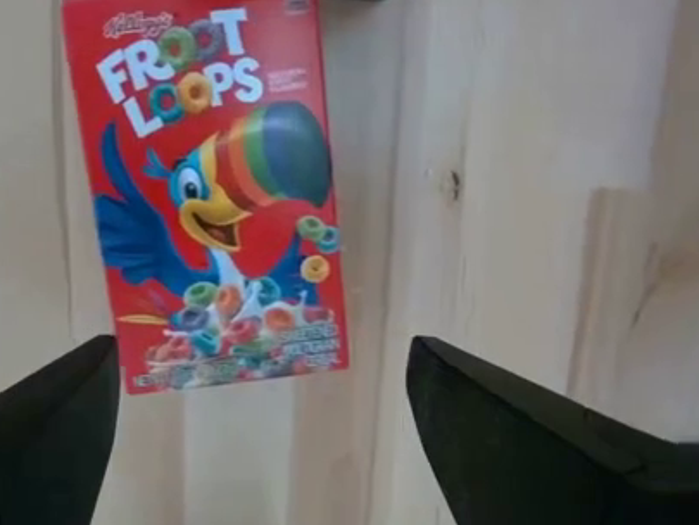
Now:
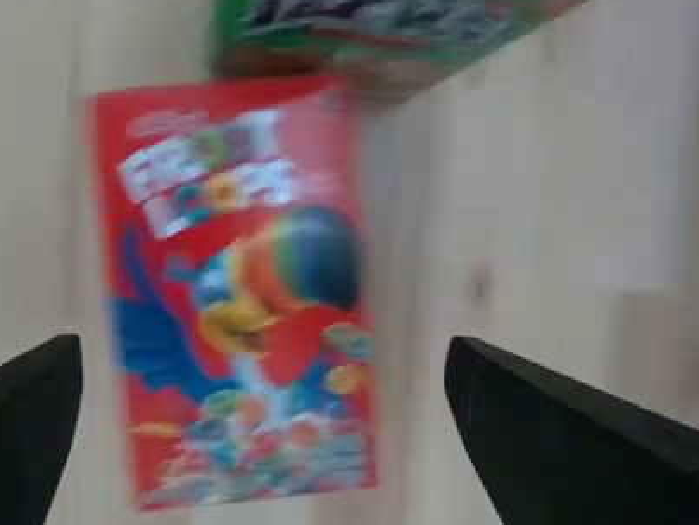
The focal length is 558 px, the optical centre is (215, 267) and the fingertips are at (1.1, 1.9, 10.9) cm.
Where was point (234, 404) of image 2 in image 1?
[213, 294]
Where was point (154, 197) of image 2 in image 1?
[131, 97]
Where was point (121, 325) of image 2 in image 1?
[106, 221]
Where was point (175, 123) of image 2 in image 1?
[147, 24]
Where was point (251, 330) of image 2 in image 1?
[225, 225]
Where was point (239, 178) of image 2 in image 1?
[209, 77]
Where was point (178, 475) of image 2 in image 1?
[163, 361]
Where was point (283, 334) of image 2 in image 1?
[256, 227]
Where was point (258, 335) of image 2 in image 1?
[232, 230]
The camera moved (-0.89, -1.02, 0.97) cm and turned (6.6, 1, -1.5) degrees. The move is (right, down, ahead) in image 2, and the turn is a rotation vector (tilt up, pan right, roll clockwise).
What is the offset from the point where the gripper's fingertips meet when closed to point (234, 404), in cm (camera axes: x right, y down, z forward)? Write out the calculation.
In image 1: (213, 294)
Lens distortion: small
Corrected for the turn = (213, 294) rotated by (-6.6, -1, 1.5) degrees = (202, 359)
Parallax in y = 359 - 404 = -45 px
Pixels from centre = 359 - 267 = 92 px
Depth = (focal length · move down - pixels from centre · move ahead) / parallax = (558 · (-1.02) - 92 · 0.97) / (-45) = (-569.16 - 89.24) / (-45) = -658.4 / (-45) = 14.6 cm
Right of the camera = (x - centre x) · depth / focal length = (234 - 215) · 14.6 / 558 = 0.5 cm
Down from the camera = (y - centre y) · depth / focal length = (404 - 267) · 14.6 / 558 = 3.6 cm
From the fingertips = (right, down, depth) - fingertips = (0.5, 3.6, 14.6) - (1.1, 1.9, 10.9) = (-0.6, 1.7, 3.7) cm
If I closed now, would that point be between the fingertips? no
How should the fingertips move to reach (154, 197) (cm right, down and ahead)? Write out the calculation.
In image 1: (131, 97)
Lens distortion: small
Corrected for the turn = (131, 97) rotated by (-6.6, -1, 1.5) degrees = (127, 163)
Parallax in y = 163 - 197 = -34 px
Pixels from centre = 163 - 267 = -104 px
Depth = (focal length · move down - pixels from centre · move ahead) / parallax = (558 · (-1.02) - (-104) · 0.97) / (-34) = (-569.16 - (-100.88)) / (-34) = -468.28 / (-34) = 13.8 cm
Right of the camera = (x - centre x) · depth / focal length = (154 - 215) · 13.8 / 558 = -1.5 cm
Down from the camera = (y - centre y) · depth / focal length = (197 - 267) · 13.8 / 558 = -1.7 cm
From the fingertips = (right, down, depth) - fingertips = (-1.5, -1.7, 13.8) - (1.1, 1.9, 10.9) = (-2.6, -3.6, 2.9) cm
If I closed now, would that point be between the fingertips? no
